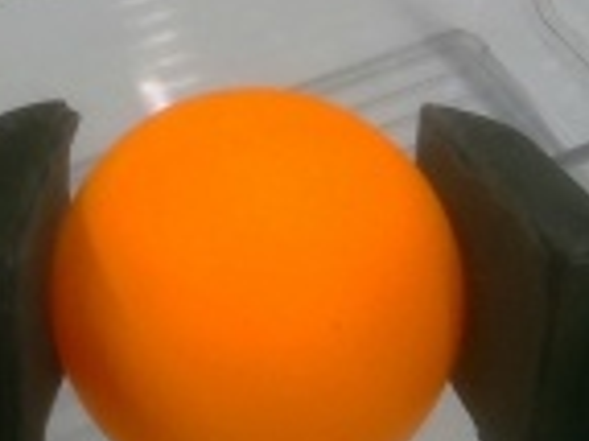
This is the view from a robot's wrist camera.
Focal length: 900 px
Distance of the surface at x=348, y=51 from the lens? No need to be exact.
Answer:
279mm
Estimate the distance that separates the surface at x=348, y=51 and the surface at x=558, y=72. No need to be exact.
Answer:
61mm
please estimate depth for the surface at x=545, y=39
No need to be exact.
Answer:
270mm
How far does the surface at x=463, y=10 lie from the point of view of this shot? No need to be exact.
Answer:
286mm
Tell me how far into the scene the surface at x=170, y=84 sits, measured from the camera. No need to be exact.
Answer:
252mm
